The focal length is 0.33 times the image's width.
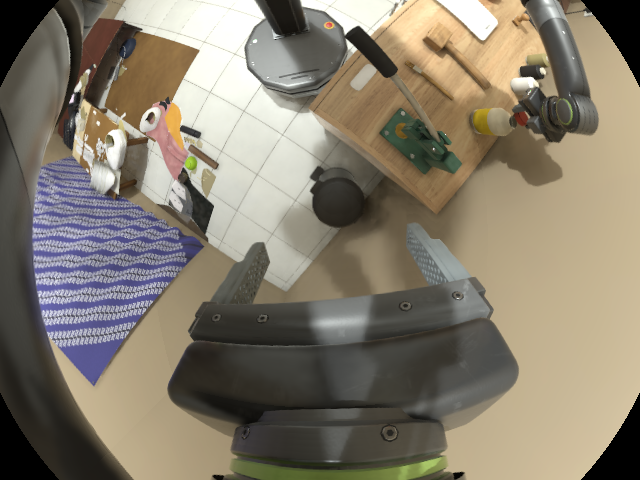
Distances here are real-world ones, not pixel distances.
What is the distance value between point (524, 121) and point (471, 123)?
0.195 m

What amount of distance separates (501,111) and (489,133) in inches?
3.34

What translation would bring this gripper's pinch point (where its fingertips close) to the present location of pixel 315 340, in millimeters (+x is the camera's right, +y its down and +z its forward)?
(-14, 28, -103)

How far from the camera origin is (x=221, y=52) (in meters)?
0.897

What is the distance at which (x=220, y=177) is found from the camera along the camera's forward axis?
1.302 m

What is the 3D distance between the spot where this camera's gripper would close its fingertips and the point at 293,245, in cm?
136.2

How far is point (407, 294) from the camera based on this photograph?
71 millimetres

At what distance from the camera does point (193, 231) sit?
1497 mm

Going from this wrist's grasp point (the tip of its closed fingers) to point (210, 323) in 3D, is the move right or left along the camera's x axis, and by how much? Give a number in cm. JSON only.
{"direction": "left", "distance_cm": 5.5}

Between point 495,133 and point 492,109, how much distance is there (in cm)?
6.7

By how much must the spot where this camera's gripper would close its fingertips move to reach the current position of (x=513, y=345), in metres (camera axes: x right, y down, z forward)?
(0.305, 0.170, 0.053)

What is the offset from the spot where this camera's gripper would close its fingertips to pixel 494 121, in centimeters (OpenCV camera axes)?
(43.2, -30.5, 19.1)

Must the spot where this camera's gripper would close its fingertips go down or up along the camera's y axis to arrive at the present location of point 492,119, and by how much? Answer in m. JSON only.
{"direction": "up", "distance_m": 0.311}

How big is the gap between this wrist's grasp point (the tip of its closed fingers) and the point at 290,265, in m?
1.457

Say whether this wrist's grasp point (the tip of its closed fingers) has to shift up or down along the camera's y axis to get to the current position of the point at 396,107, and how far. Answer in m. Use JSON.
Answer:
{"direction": "up", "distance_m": 0.362}

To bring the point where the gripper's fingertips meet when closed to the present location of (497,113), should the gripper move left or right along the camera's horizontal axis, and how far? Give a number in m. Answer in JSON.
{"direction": "right", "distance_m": 0.437}

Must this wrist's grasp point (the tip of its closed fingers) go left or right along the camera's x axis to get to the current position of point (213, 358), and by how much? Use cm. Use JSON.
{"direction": "left", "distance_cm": 4.7}

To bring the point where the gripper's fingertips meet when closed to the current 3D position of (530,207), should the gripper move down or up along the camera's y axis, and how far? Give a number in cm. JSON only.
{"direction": "up", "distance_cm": 7.3}

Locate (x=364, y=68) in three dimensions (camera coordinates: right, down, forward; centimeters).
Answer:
(11.8, -45.5, 43.0)

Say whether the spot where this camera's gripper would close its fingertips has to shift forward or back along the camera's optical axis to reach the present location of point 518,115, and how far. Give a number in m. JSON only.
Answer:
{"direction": "forward", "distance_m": 0.113}
